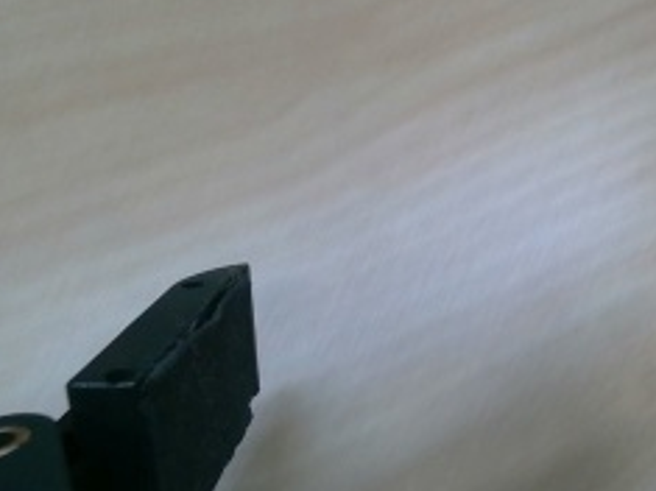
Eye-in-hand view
Which is further into the scene, point (308, 57) or point (489, 269)?
point (308, 57)
distance camera point (467, 344)
(Unit: mm)
118 millimeters
How far is point (545, 431) located from point (308, 57) (mm)?
108 millimeters
Point (545, 431): how much farther than point (138, 408) (mm)?
41 millimeters
Ranking point (124, 157) and point (341, 389) by distance from the camera, which comes out farther?
point (124, 157)
